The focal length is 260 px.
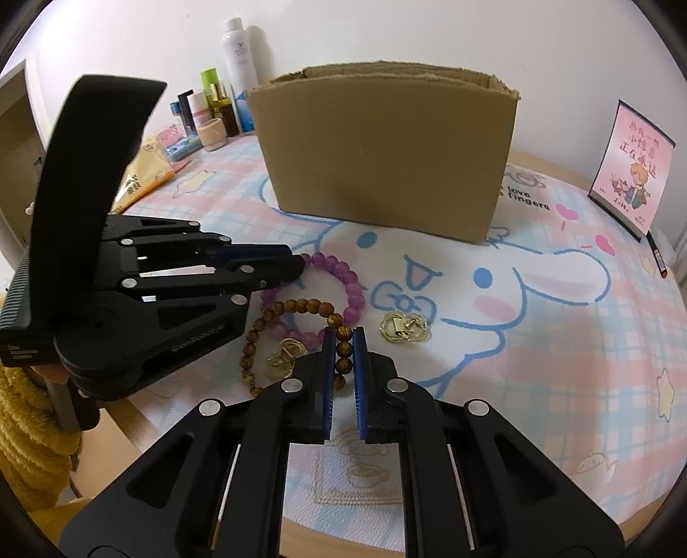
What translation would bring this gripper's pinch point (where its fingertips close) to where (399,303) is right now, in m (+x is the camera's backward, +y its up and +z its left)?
(-0.028, 0.017, -0.033)

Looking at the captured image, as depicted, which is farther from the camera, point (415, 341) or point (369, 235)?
point (369, 235)

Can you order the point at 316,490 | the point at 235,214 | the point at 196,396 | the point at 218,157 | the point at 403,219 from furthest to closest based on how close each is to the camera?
1. the point at 218,157
2. the point at 235,214
3. the point at 403,219
4. the point at 196,396
5. the point at 316,490

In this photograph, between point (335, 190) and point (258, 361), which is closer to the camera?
point (258, 361)

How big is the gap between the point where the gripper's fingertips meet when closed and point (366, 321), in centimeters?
2.6

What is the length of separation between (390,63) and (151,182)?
34.9 cm

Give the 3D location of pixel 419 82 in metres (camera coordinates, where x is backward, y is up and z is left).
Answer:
(-0.110, 0.101, -0.041)

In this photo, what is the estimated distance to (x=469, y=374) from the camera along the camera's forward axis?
0.125 metres

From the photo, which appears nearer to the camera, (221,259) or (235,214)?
(221,259)

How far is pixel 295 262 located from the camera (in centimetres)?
16.5

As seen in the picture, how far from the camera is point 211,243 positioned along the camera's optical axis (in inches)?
5.77

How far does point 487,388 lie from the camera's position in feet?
0.385

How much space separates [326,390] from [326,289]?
0.307 ft

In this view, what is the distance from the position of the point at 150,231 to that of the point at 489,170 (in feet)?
0.675

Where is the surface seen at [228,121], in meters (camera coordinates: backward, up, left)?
(-0.405, 0.281, 0.214)

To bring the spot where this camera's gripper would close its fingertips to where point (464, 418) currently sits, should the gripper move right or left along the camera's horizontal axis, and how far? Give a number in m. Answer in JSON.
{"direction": "right", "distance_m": 0.036}

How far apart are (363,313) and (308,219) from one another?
0.104 meters

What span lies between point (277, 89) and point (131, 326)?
156 millimetres

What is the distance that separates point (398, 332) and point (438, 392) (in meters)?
0.041

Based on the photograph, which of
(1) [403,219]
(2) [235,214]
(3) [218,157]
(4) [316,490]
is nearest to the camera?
(4) [316,490]

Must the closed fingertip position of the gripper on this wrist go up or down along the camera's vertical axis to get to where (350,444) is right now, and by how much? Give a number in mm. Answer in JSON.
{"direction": "down", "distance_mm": 46}

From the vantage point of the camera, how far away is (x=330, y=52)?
1.059ft

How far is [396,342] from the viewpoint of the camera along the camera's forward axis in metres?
0.141

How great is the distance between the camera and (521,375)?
118mm

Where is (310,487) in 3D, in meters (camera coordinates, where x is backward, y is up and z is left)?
(-0.092, -0.102, 0.015)

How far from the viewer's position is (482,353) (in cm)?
13.1

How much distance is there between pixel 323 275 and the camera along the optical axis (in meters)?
0.178
